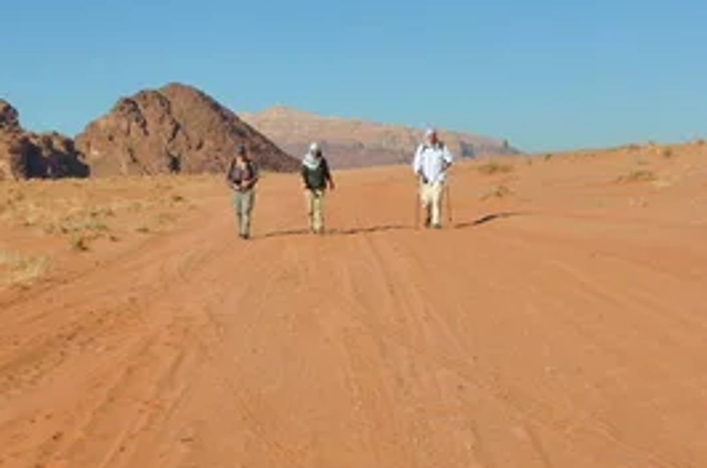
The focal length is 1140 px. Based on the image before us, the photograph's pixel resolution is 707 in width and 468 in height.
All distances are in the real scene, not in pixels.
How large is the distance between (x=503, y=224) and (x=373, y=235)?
8.82 feet

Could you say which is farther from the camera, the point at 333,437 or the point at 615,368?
the point at 615,368

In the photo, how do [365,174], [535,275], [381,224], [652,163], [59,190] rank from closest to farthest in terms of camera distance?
[535,275] → [381,224] → [652,163] → [59,190] → [365,174]

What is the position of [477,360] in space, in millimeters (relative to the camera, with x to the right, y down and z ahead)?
(1069, 1106, 10430)

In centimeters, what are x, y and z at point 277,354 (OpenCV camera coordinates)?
(-74, 116, 1104)

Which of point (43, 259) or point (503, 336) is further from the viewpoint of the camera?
point (43, 259)

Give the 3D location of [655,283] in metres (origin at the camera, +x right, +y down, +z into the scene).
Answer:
(3.49, 0.55, 13.99)

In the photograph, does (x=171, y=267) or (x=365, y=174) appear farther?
(x=365, y=174)

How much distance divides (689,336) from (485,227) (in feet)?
42.1

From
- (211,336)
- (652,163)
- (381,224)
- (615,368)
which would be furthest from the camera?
(652,163)

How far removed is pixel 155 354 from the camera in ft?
37.1

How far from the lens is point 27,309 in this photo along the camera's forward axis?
593 inches

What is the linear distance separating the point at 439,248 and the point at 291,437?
1203 cm

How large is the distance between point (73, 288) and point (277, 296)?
4.03m

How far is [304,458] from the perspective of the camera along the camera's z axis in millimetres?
7469

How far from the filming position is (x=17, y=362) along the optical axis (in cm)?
1119

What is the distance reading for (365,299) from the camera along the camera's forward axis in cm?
1430

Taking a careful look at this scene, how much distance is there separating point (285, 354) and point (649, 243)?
28.5 ft

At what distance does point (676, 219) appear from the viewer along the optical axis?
859 inches

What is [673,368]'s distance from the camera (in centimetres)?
969

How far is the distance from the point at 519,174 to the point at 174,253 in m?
29.3

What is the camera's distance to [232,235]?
1013 inches

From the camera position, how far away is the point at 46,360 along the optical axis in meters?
11.3
